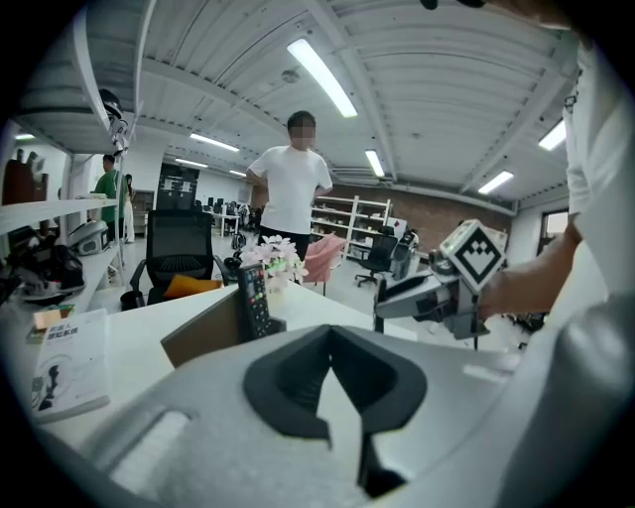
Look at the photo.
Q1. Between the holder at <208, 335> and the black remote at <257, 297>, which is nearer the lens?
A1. The holder.

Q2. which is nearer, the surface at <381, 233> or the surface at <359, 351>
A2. The surface at <359, 351>.

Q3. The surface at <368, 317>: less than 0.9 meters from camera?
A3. Yes.

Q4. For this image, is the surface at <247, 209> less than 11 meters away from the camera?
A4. Yes.

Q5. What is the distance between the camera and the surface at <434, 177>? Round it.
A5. 3.3 meters.

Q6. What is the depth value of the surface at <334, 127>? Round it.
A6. 2.4 meters.

